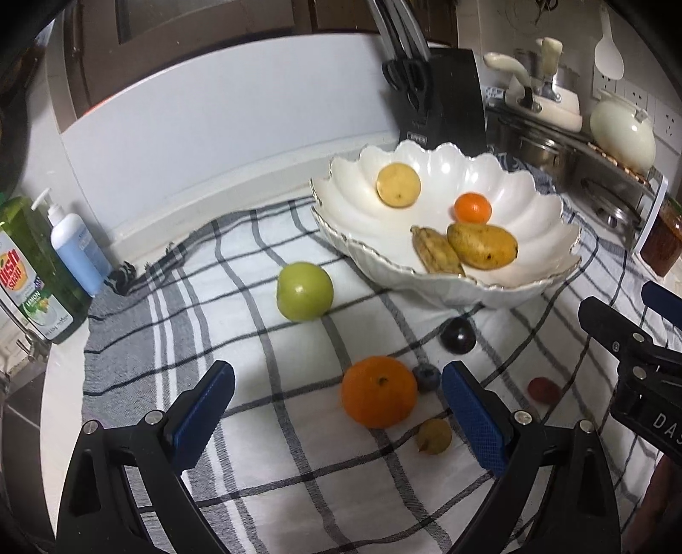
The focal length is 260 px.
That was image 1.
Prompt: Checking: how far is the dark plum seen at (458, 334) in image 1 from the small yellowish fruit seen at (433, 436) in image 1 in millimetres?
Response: 77 mm

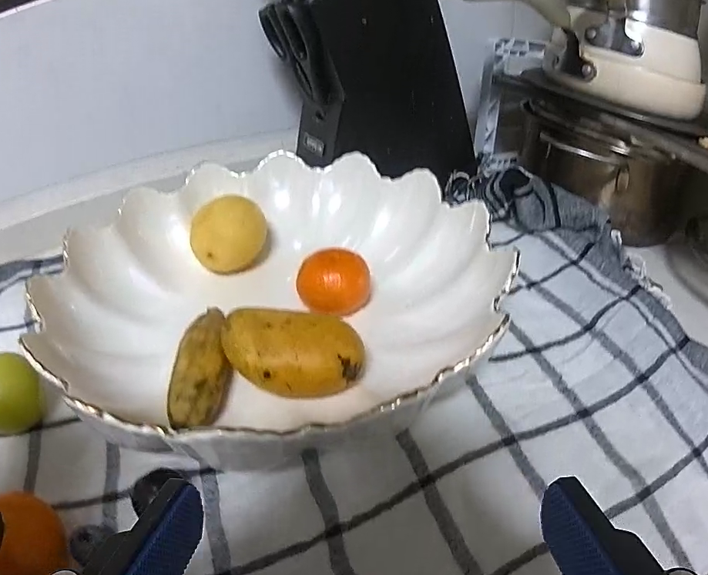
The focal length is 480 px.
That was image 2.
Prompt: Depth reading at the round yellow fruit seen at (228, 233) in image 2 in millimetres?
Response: 321 mm

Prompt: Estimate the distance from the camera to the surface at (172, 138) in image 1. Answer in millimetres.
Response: 263 mm

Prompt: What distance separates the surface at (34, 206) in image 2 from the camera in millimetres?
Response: 392 mm

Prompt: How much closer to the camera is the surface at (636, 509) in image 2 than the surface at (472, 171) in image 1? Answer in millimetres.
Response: 117 mm

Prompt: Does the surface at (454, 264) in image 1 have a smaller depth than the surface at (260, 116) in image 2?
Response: yes

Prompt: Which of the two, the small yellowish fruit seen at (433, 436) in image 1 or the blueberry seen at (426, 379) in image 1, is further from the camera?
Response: the blueberry

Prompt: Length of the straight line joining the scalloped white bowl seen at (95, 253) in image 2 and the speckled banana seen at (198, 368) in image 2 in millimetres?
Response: 140 mm

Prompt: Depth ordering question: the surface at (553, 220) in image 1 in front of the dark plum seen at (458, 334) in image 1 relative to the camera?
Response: no

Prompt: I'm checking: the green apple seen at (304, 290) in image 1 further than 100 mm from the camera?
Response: yes

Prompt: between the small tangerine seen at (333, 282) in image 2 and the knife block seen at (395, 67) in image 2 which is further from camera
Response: the knife block

